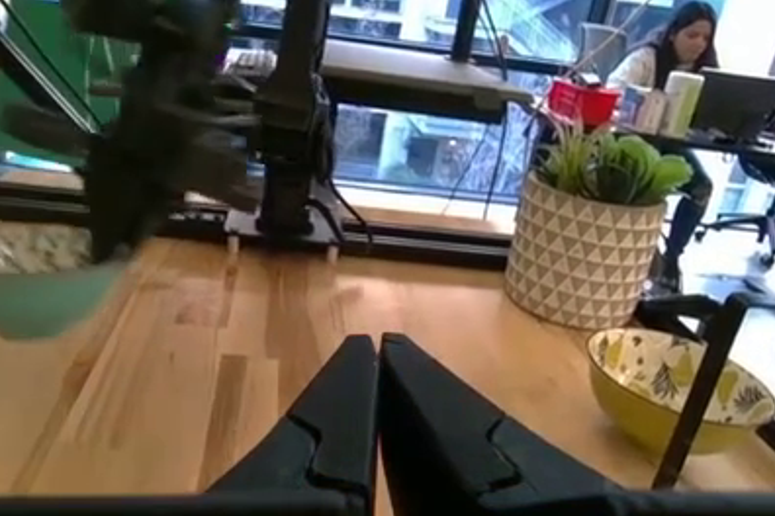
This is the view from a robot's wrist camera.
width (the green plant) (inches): 2.6
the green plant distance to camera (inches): 23.0
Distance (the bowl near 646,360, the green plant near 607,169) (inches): 7.4
